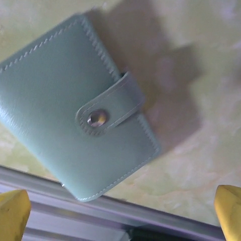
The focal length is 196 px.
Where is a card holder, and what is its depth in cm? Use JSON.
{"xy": [64, 115], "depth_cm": 11.2}
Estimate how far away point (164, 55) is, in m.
0.132
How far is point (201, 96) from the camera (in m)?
0.149
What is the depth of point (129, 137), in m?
0.128
